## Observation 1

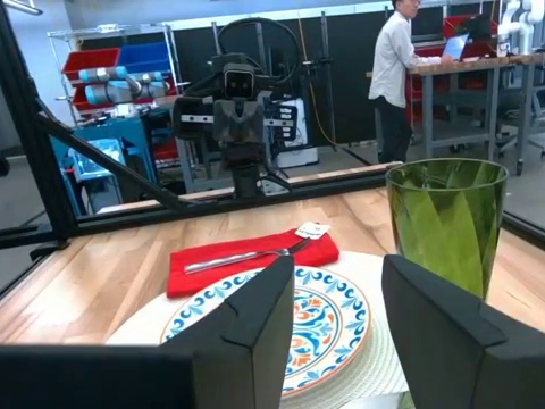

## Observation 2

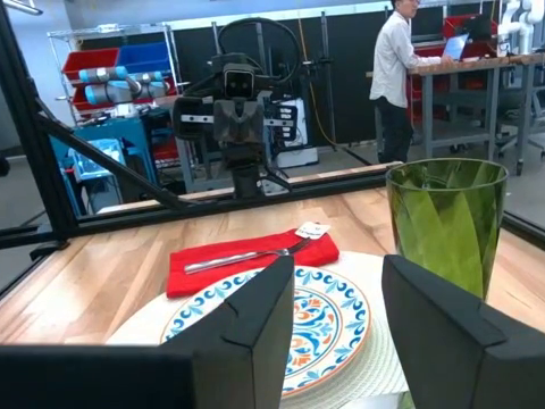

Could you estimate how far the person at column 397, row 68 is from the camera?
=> It's roughly 2.70 m from the lens.
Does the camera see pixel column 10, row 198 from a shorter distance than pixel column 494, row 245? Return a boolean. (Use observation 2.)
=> False
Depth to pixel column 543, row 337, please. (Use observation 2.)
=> Roughly 0.06 m from the viewpoint.
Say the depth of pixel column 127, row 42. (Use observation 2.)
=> I'd say 4.39 m.
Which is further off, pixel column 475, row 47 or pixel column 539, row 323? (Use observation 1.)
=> Pixel column 475, row 47 is the farther one.
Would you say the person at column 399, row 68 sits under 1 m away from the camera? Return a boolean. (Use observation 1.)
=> False
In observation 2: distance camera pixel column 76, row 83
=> Maybe 2.41 m.
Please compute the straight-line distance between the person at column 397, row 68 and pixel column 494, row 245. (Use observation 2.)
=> Approximately 2.77 m.
